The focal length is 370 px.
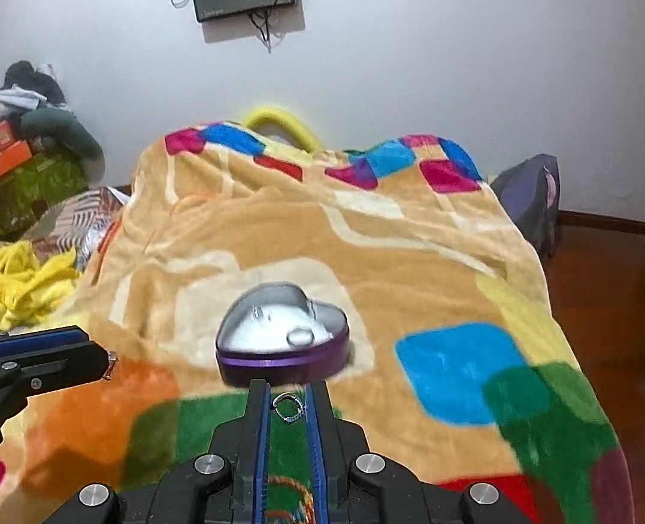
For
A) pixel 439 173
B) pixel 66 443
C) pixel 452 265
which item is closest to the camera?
pixel 66 443

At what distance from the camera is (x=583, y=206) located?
1.498 meters

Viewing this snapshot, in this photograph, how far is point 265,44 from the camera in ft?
4.233

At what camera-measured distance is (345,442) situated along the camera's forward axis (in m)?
0.086

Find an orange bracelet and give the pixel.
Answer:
(284, 523)

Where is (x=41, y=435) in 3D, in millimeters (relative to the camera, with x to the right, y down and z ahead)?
(-193, 116, 180)

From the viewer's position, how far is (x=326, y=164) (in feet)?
2.810

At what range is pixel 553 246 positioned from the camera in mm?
1301

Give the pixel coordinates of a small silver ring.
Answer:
(288, 407)

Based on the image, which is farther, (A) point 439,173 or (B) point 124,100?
(B) point 124,100

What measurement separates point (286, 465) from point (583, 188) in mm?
1870

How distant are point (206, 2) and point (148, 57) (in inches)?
15.49

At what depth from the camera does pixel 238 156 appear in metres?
0.693

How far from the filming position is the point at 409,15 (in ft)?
3.832

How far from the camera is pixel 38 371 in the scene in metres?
0.110

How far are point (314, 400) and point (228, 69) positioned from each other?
1.557 metres

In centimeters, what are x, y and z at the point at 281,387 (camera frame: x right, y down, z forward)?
(-2.9, 9.0, 25.3)

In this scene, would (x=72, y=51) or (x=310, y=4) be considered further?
(x=72, y=51)

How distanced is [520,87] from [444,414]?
152.5cm
